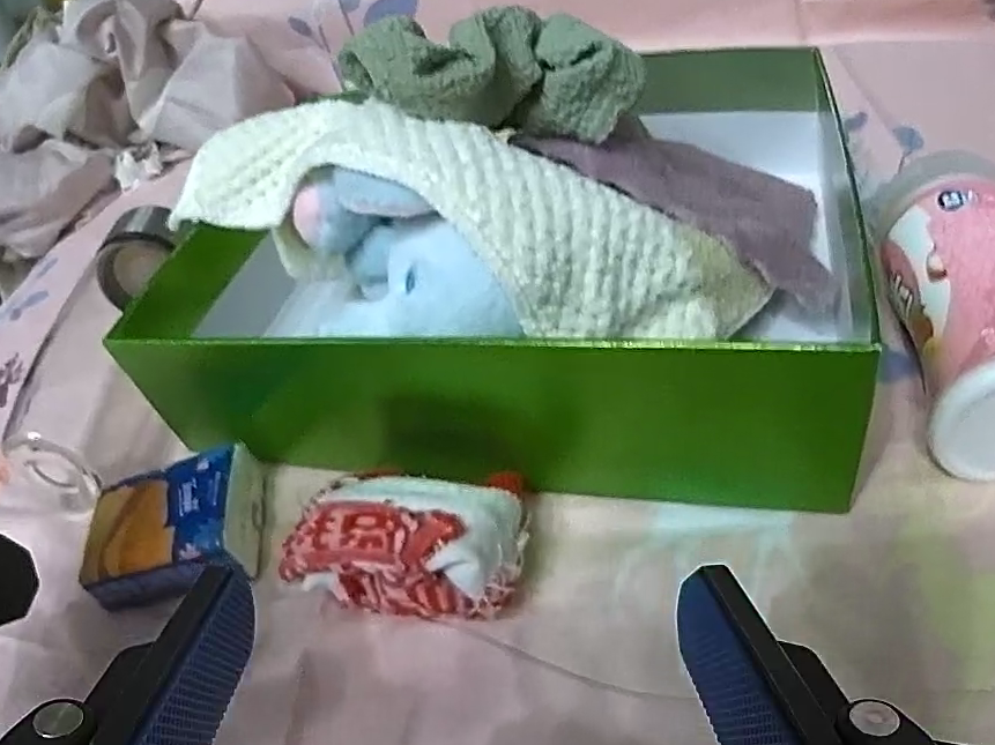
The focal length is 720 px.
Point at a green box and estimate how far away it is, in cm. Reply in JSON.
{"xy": [741, 423], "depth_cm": 17.9}
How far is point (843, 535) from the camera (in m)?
0.190
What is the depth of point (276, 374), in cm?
22.9
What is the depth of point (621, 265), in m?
0.203
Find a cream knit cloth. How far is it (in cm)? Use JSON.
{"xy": [587, 261], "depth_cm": 19.9}
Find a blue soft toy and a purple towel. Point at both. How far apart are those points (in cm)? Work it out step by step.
Blue soft toy: pixel (420, 277), depth ≈ 20.1 cm
Purple towel: pixel (760, 214), depth ≈ 25.0 cm
Difference in the image plane ≈ 13.0 cm
Depth difference = 25.0 - 20.1 = 4.9 cm
Total distance = √(difference in the image plane² + depth difference²) = √(13.0² + 4.9²) = 13.9 cm
